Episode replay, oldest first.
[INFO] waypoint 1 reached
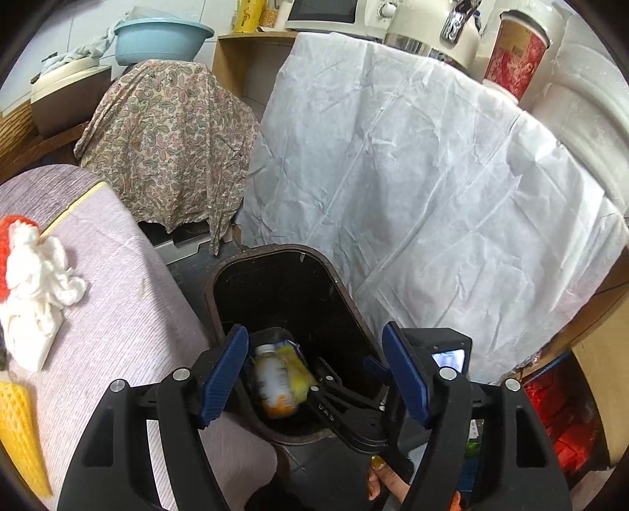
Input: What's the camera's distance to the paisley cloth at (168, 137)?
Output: 0.515 metres
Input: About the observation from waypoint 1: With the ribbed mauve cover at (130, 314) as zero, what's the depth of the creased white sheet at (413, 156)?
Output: 0.181 metres
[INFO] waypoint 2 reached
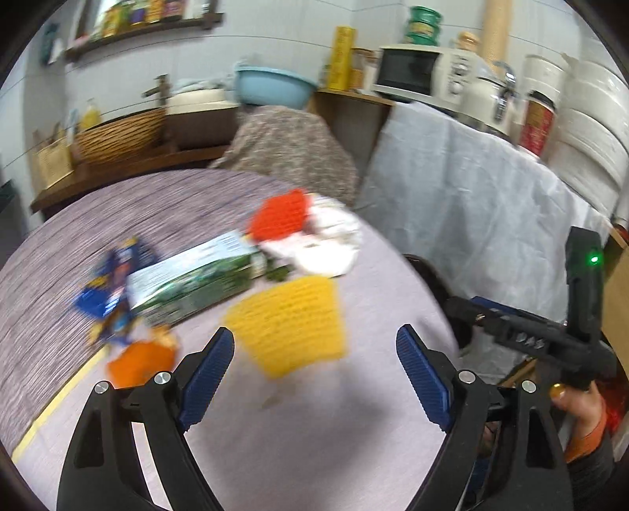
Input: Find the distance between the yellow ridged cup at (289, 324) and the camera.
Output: 0.202 metres
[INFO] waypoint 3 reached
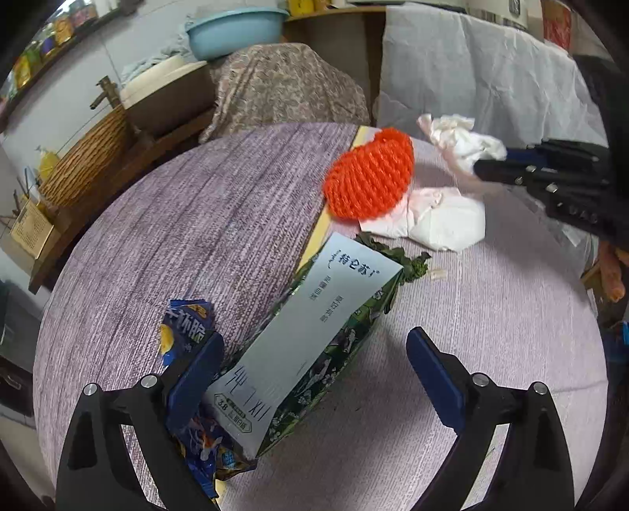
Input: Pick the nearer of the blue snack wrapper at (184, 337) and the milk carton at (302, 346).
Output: the milk carton
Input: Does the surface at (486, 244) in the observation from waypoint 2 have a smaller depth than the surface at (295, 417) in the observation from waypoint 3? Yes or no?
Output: no
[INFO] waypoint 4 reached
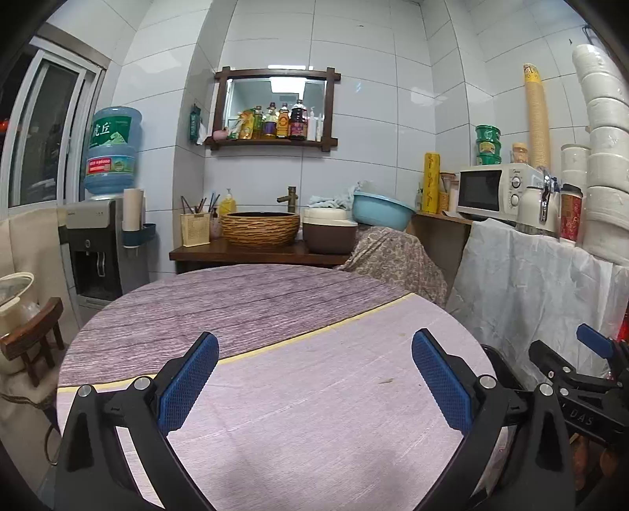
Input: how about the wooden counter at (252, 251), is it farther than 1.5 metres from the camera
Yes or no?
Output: no
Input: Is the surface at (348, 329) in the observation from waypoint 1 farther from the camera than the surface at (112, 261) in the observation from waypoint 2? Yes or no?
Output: yes
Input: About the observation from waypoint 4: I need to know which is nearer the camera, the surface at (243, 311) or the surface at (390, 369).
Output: the surface at (390, 369)
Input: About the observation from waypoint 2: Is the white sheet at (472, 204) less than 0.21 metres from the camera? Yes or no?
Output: no
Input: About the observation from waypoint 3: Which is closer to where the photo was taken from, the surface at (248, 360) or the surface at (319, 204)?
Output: the surface at (248, 360)
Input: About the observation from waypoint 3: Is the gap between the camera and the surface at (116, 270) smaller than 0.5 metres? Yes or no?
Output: yes
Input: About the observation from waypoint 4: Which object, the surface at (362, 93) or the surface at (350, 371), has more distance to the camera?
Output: the surface at (362, 93)
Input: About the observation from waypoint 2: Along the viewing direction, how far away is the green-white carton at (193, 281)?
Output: 0.184 metres
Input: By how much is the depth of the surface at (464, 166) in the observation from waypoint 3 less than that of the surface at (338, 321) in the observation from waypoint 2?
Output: 0.071 metres
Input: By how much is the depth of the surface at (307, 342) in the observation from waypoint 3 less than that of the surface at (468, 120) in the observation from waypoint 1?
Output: 0.133 metres
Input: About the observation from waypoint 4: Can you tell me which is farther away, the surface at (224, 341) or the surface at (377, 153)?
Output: the surface at (377, 153)
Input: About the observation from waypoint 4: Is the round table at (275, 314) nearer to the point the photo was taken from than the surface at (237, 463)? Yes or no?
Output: no
